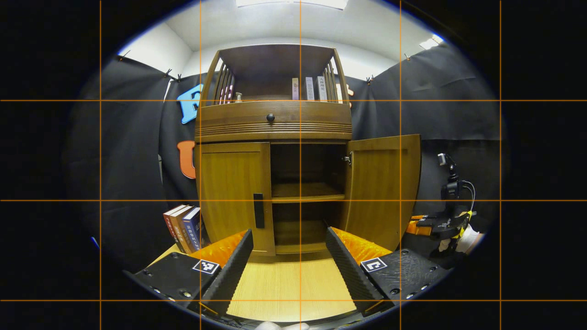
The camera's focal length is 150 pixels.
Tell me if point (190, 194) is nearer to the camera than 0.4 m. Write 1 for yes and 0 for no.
0
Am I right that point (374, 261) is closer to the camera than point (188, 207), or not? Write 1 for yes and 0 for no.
1
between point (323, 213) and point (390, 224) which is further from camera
Point (323, 213)
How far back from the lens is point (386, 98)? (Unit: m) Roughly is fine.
Around 0.84 m
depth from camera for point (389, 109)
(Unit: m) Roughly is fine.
Around 0.84 m
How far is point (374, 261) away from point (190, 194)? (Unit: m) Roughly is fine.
Around 1.12 m
